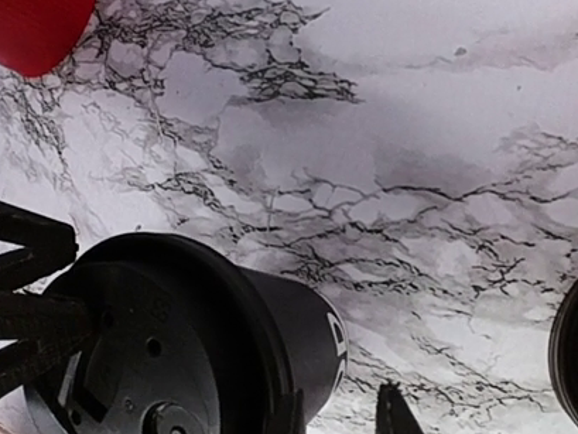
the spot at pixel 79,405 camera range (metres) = 0.126
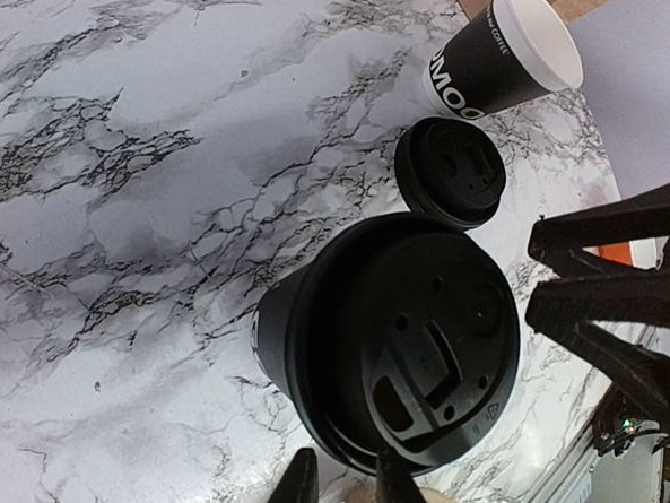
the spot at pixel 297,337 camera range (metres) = 0.100
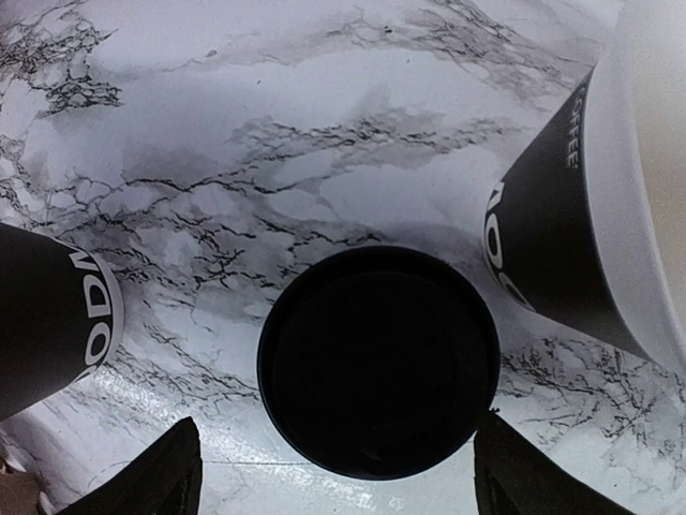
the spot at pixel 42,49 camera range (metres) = 0.173
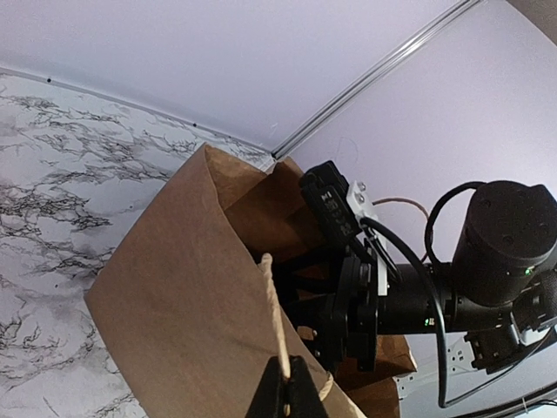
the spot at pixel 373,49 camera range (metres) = 0.750
